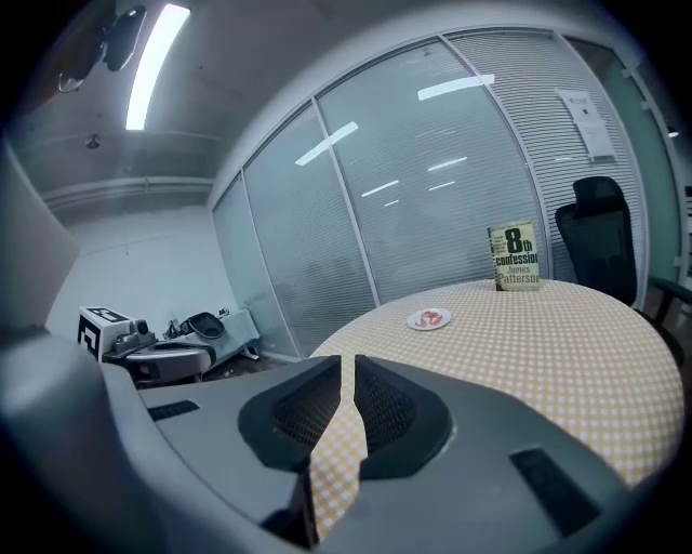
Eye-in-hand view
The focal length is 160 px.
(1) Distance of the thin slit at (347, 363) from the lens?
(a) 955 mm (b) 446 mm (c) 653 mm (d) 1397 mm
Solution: (b)
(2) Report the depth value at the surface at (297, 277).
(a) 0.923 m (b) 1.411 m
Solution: (b)
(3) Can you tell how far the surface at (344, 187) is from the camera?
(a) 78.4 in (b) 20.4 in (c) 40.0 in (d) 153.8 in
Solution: (c)
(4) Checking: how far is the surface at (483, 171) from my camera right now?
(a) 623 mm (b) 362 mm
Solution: (a)
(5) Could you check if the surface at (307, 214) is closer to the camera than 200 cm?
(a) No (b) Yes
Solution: (b)
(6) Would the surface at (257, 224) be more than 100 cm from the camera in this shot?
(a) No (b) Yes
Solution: (b)
